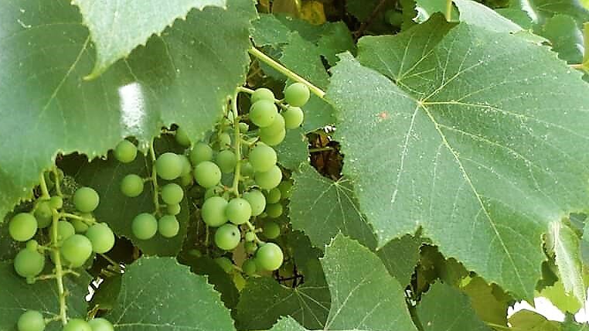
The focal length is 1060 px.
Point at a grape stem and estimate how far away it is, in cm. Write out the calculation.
Position in the image: (285, 71)
Edge pixels: (247, 49), (325, 95)
Size in pixels = sqrt((325 - 247)^2 + (95 - 49)^2) = 91 px
Real size ≈ 4.4 cm
Distance = focal length * real size / size in pixels = 1060 * 4.4 / 91 = 51.3 cm
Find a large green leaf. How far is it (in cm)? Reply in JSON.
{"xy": [61, 56], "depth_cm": 43.1}
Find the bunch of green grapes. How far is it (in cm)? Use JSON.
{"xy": [64, 255], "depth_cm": 47.9}
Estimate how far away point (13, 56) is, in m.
0.428
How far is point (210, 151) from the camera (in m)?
0.519
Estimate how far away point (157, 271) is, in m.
0.509
